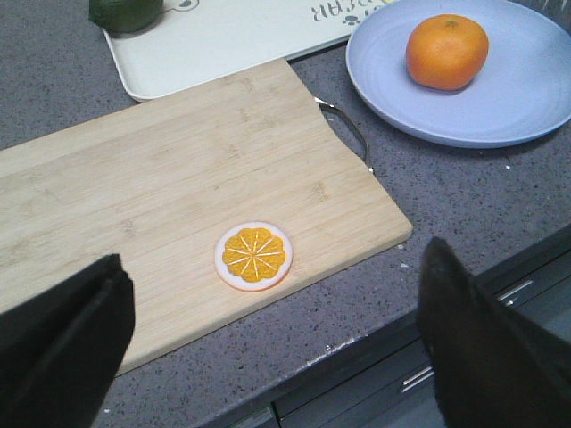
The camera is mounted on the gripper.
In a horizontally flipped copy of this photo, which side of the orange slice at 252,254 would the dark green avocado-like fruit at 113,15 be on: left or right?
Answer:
right
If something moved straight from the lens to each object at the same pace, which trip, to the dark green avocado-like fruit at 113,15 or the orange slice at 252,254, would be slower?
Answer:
the dark green avocado-like fruit
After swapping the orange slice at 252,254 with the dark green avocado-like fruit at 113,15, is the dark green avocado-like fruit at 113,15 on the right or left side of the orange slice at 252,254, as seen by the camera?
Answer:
right
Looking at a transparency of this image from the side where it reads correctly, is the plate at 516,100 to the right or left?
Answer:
right
